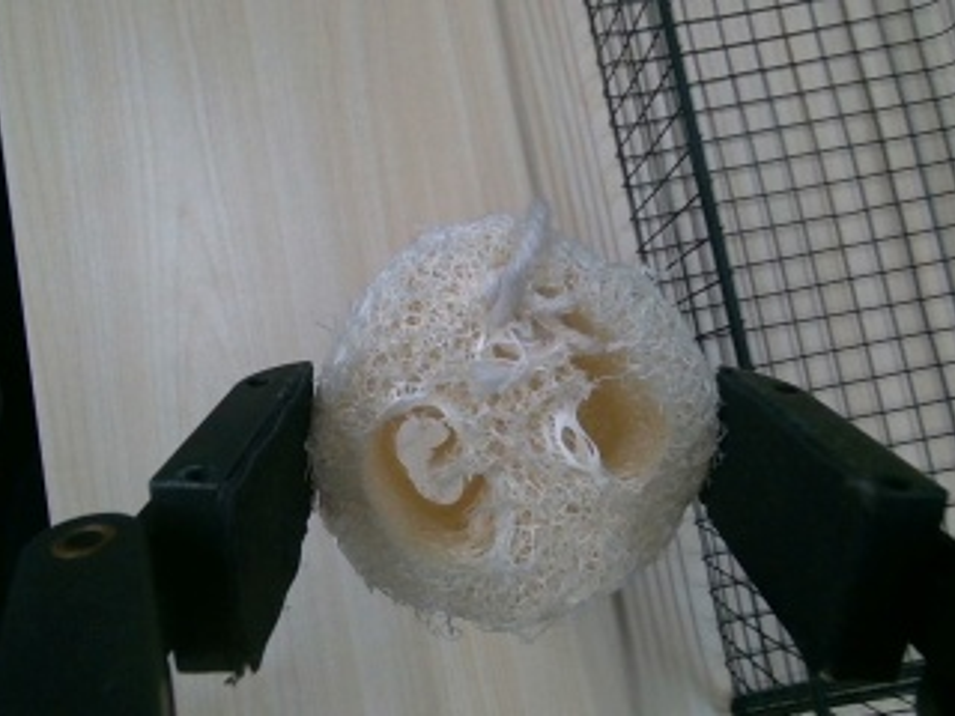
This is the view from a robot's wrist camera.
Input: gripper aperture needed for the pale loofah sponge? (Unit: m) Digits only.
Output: 0.049
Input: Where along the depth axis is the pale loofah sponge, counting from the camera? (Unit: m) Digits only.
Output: 0.080
